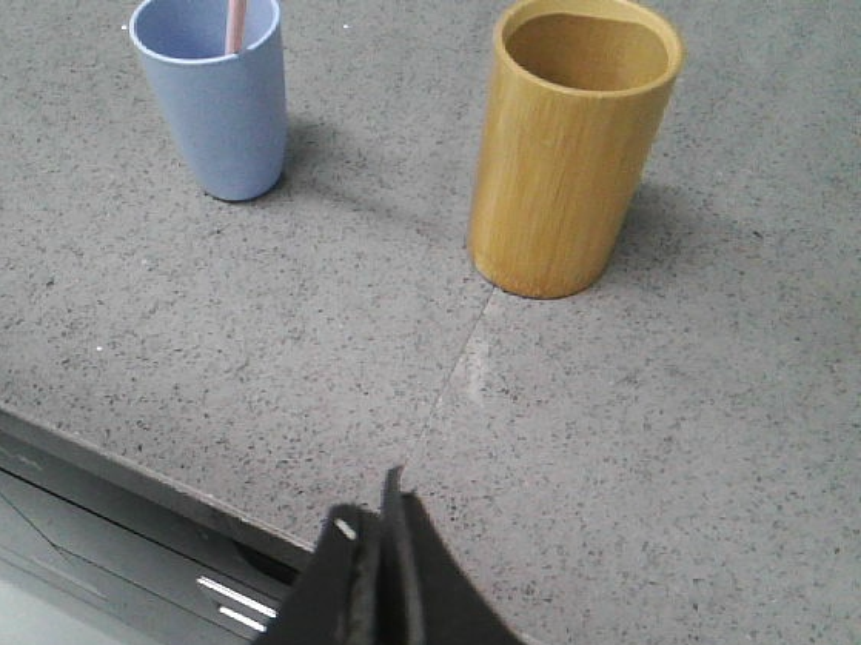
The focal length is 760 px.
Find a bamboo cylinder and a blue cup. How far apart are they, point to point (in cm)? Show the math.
Bamboo cylinder: pixel (586, 70), depth ~ 38.0 cm
Blue cup: pixel (222, 100), depth ~ 39.7 cm
Difference in the image plane ~ 18.4 cm
Depth difference = 39.7 - 38.0 = 1.7 cm
Total distance = sqrt(difference in the image plane**2 + depth difference**2) = sqrt(18.4**2 + 1.7**2) = 18.5 cm
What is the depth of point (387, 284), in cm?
43.0
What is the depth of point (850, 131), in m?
0.496
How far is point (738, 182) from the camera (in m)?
0.470
